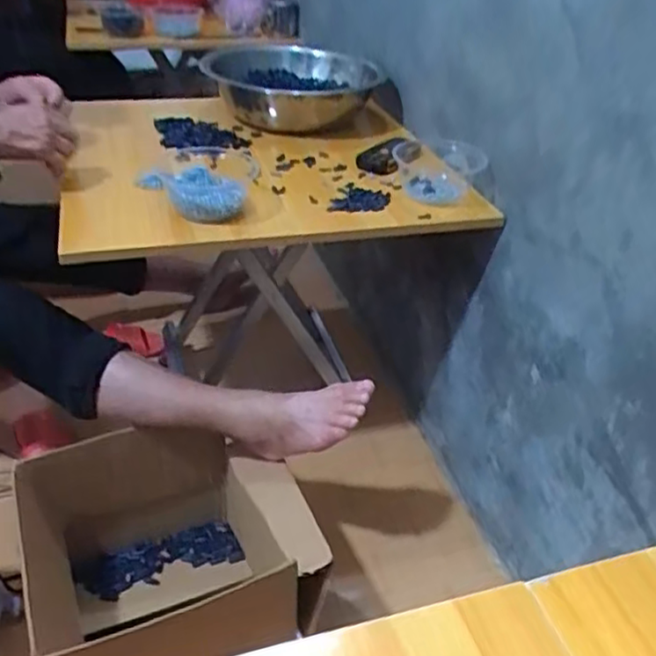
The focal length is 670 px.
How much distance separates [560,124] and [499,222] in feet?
0.580

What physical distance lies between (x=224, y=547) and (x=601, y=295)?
0.655 meters

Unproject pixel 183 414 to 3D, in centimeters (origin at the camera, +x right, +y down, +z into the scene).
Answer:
(-19.5, 11.7, 89.8)

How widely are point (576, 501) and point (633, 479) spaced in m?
0.121

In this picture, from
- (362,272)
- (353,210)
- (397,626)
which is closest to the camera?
(397,626)

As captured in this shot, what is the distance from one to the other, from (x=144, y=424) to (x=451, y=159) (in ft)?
1.984

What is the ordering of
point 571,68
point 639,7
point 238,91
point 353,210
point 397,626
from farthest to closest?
1. point 238,91
2. point 353,210
3. point 571,68
4. point 639,7
5. point 397,626

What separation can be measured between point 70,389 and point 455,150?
25.88 inches

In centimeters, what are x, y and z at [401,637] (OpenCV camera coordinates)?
(4.8, 20.2, 43.4)

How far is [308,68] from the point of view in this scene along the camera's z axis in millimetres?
1305

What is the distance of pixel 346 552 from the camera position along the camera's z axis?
1074mm

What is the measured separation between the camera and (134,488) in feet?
3.072

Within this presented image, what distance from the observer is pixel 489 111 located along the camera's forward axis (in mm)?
962

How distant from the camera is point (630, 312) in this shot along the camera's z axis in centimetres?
74.5

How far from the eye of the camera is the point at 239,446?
3.056ft

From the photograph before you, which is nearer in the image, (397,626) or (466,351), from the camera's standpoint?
(397,626)

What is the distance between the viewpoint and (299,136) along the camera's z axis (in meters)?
1.203

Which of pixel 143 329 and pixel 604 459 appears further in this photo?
pixel 143 329

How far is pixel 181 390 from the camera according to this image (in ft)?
2.939

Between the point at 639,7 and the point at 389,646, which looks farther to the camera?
the point at 639,7

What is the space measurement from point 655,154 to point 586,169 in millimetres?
100

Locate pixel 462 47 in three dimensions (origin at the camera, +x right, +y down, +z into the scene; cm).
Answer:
(20.6, -43.2, 102.3)

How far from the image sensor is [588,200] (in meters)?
0.777
